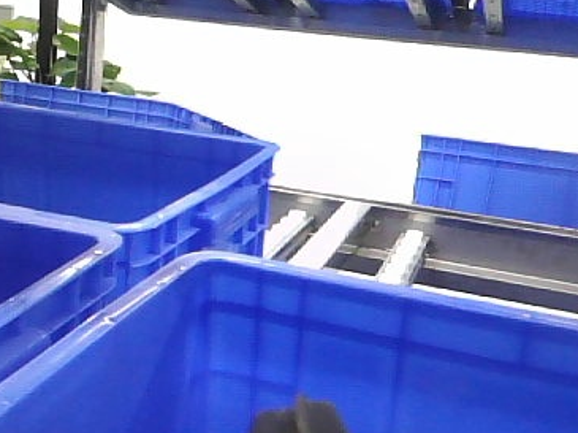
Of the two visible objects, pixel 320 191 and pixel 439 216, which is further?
pixel 320 191

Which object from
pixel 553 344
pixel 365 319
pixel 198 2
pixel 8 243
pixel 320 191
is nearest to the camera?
pixel 553 344

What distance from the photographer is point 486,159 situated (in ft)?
4.737

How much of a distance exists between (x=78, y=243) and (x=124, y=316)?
12.4 centimetres

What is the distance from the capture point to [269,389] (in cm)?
50.6

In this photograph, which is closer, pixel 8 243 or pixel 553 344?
pixel 553 344

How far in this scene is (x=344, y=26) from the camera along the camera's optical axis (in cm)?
212.7

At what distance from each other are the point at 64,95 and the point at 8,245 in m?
1.070

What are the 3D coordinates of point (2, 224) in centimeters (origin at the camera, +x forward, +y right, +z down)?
(53.1, -19.5, 0.6)

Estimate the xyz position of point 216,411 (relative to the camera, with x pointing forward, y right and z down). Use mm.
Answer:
(524, -49, 132)

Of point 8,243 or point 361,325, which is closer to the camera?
point 361,325

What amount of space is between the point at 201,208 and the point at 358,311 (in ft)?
0.689

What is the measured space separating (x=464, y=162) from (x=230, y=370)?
1.031 m

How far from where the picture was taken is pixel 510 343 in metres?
0.445

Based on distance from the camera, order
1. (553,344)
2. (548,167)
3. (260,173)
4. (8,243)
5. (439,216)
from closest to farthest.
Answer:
1. (553,344)
2. (8,243)
3. (260,173)
4. (439,216)
5. (548,167)

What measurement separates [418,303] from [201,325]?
140mm

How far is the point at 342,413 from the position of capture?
1.618 feet

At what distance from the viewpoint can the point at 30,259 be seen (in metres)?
0.533

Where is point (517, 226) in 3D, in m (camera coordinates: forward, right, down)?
(1.111, 0.323, 0.014)

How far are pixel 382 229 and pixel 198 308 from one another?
68.3cm

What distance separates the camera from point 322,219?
114.9 centimetres

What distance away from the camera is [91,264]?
0.476 metres

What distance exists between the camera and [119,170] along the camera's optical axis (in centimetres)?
85.9
